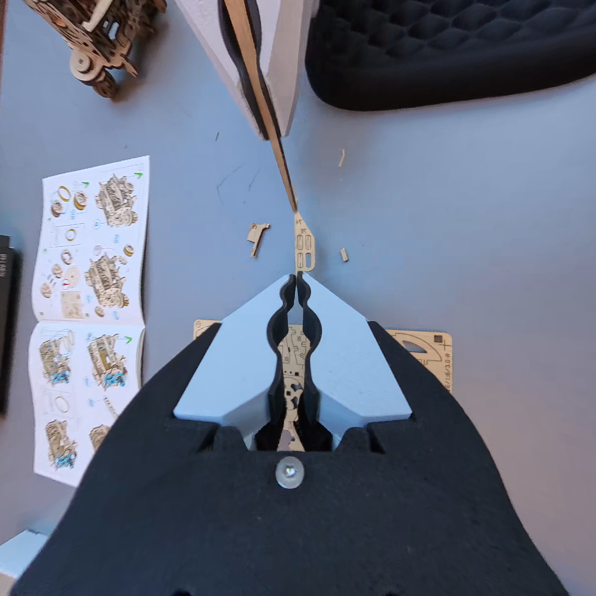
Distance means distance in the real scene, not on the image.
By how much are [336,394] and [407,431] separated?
1.9 centimetres

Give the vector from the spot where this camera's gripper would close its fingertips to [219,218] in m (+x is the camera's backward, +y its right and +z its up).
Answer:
(-0.046, -0.062, 0.049)

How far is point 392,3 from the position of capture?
0.146m

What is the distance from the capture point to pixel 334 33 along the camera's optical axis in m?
0.156

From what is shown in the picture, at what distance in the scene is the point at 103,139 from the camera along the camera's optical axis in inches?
9.45

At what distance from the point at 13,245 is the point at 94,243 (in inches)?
5.15

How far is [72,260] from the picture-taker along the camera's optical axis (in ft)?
0.794

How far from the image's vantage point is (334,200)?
17.2 cm

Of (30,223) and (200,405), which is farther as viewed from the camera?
(30,223)

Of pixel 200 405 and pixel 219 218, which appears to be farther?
pixel 219 218

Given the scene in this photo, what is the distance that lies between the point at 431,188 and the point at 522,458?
0.161 metres

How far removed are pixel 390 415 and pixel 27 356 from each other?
36.9 centimetres

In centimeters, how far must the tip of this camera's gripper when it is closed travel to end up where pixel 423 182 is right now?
9.7

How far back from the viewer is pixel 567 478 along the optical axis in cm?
12.9

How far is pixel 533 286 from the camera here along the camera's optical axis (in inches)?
5.39

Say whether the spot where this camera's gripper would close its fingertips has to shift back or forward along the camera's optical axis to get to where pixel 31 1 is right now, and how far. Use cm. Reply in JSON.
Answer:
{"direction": "forward", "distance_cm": 2.3}

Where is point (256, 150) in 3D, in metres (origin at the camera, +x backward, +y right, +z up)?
(-0.191, -0.031, 0.112)

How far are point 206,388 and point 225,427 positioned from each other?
1.4cm

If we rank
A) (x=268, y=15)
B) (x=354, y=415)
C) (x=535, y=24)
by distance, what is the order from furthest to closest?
1. (x=535, y=24)
2. (x=268, y=15)
3. (x=354, y=415)

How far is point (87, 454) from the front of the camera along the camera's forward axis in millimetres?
233

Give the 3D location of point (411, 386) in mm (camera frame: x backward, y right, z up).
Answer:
(-71, 32, -25)

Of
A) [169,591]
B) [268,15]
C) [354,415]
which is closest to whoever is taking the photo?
[169,591]

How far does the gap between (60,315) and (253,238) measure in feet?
0.717

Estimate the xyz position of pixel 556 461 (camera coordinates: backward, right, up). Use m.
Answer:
(-0.131, 0.135, -0.085)

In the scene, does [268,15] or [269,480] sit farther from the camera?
[268,15]

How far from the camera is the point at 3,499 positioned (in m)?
0.270

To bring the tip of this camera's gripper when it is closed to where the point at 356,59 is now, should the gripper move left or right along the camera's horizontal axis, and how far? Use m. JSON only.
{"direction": "right", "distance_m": 0.036}
